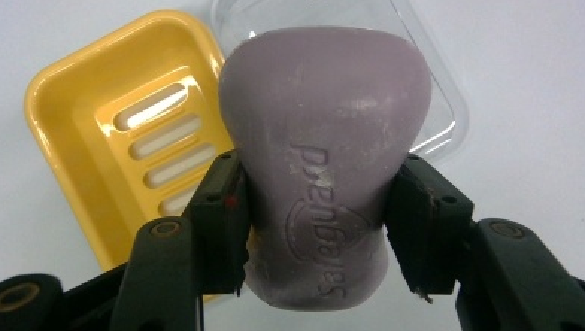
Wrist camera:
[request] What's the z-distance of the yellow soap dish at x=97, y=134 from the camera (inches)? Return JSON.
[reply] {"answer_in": 6.5}
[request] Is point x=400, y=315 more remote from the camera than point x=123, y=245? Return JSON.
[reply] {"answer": true}
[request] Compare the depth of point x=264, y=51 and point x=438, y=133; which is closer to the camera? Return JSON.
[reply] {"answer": "point x=264, y=51"}
